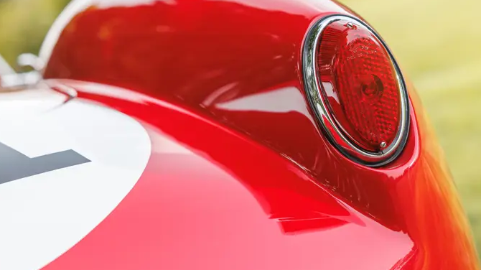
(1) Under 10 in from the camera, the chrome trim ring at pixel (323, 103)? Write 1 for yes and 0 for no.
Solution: 0
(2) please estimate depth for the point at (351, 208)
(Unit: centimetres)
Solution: 61
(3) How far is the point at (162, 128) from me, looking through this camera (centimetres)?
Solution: 64
